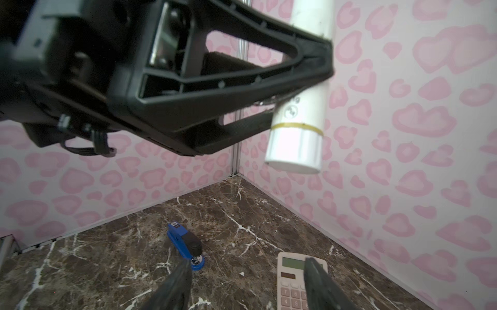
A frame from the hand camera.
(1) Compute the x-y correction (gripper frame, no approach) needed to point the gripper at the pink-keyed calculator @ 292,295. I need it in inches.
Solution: 3.9 to the right and 12.9 down
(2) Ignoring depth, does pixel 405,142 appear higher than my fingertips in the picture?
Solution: yes
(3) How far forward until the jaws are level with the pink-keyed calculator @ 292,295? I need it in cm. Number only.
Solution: 14.2
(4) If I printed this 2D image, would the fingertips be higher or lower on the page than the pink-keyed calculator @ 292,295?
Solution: higher
